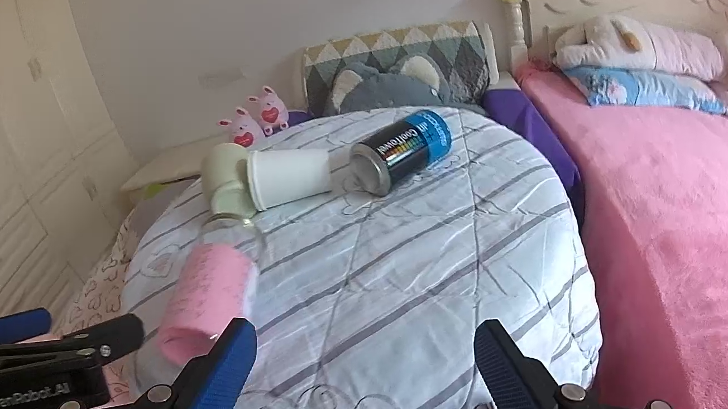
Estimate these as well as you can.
Test: the metal can located at (412,143) width greater than 3 centimetres? (yes/no)
Yes.
Which one is less deep in the scene, the metal can located at (412,143) or the striped cloth located at (365,395)?
striped cloth
